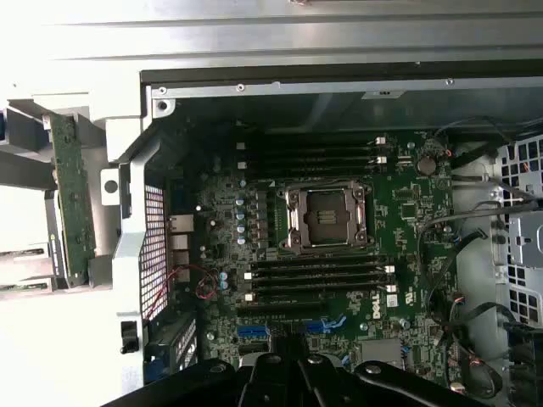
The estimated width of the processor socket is 82 millimeters.
